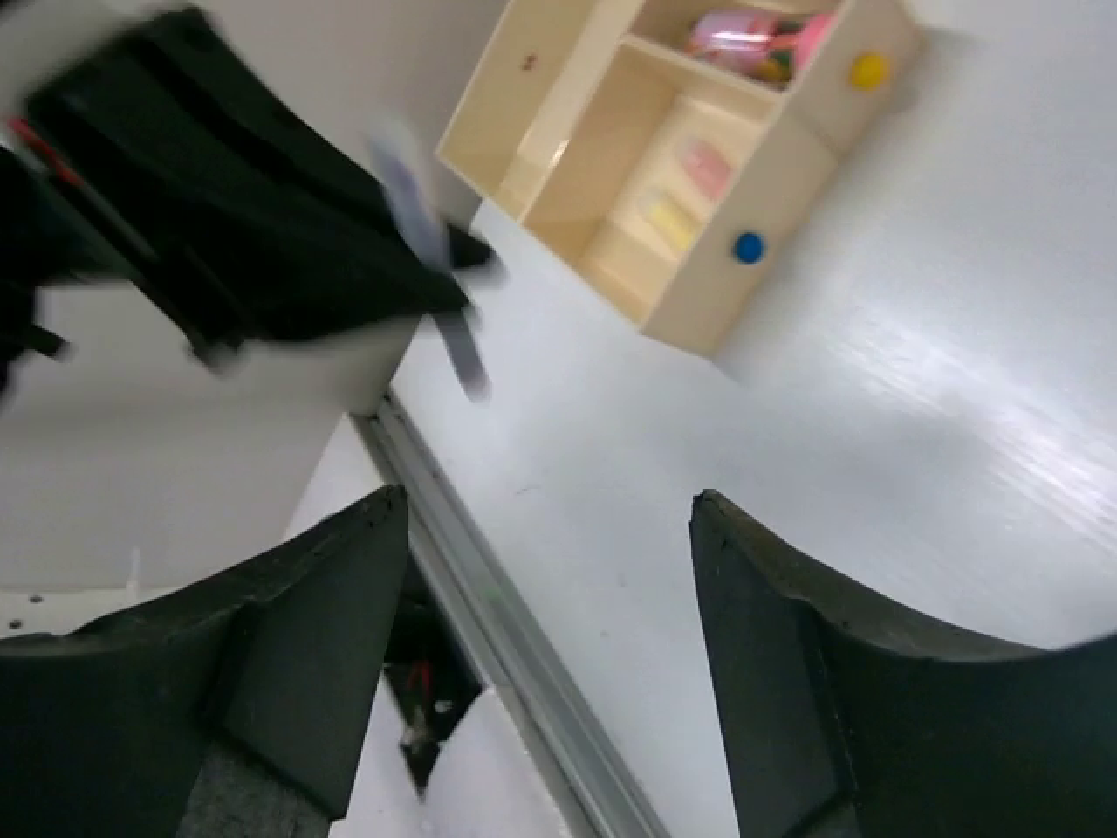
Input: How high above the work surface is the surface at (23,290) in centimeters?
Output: Its height is 35.2 cm.
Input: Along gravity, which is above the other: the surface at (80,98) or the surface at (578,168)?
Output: The surface at (80,98) is higher.
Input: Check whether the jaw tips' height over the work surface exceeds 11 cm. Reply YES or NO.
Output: YES
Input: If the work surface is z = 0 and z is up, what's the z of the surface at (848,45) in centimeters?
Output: Its height is 5.7 cm.
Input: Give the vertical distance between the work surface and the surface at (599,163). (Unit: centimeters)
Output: Its height is 3.7 cm.
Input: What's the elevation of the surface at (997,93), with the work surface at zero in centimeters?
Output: It's 0.0 cm up.
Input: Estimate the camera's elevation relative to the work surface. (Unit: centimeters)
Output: The camera is at 37.3 cm.
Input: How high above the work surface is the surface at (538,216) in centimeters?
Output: It's 6.2 cm up.
